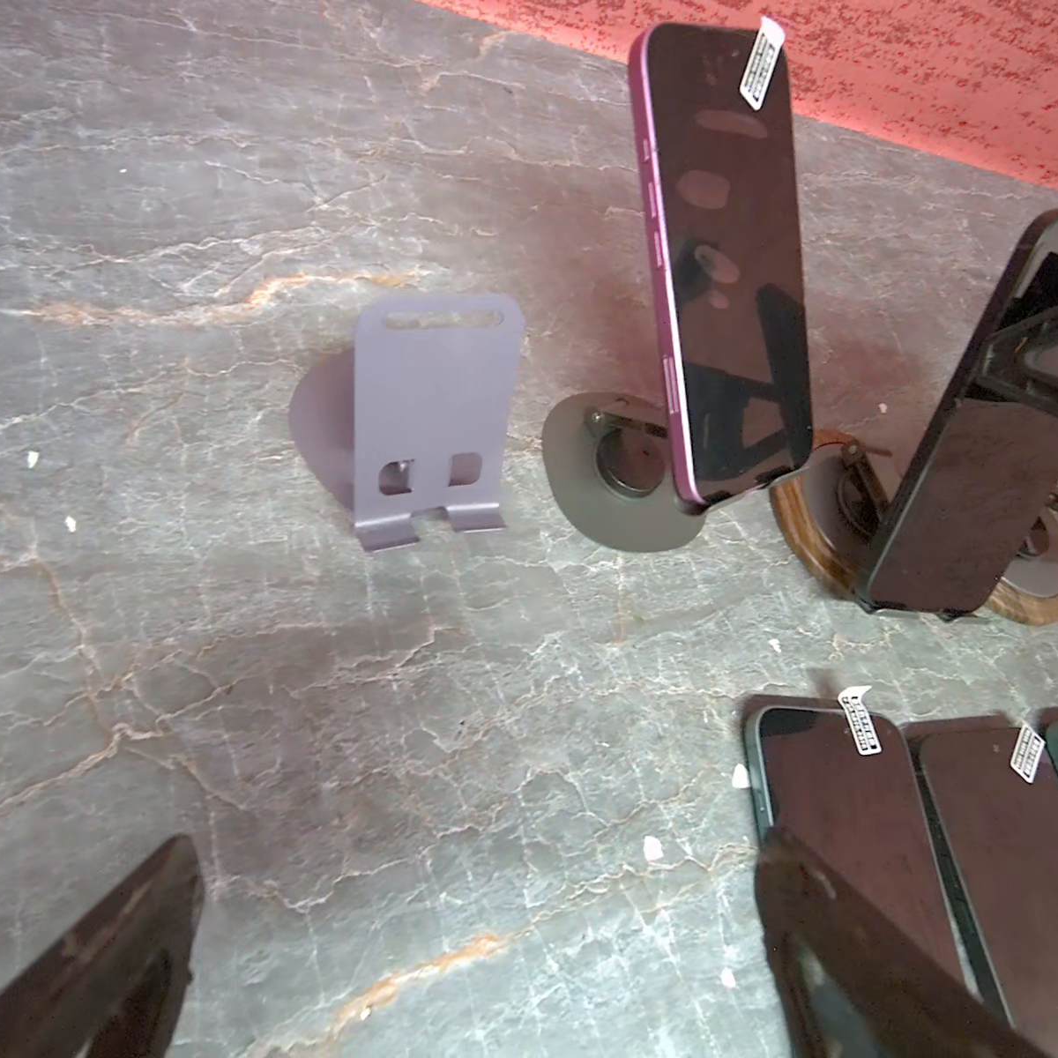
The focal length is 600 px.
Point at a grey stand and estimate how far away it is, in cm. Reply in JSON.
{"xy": [399, 409], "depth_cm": 20.2}
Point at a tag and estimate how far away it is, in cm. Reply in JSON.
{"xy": [858, 718], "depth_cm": 24.6}
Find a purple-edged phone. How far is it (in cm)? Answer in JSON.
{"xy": [717, 160], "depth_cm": 20.1}
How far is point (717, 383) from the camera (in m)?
0.21
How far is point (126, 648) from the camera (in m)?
0.20
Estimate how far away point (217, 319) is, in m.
0.26
